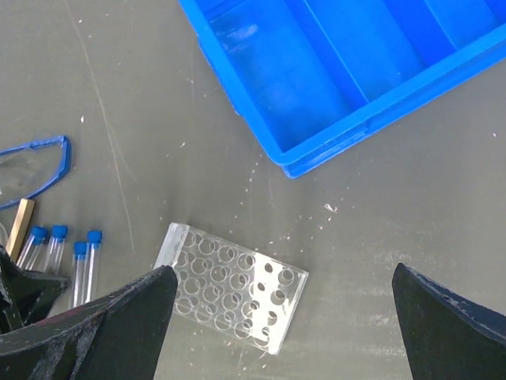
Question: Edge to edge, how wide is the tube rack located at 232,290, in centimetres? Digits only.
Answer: 8.6

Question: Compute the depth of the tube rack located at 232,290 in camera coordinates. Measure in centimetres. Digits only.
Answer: 35.9

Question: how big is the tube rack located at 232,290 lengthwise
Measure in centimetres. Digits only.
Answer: 14.6

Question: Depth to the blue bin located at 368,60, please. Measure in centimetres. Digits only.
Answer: 35.9

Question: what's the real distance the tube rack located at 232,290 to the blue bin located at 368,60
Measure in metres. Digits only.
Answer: 0.261

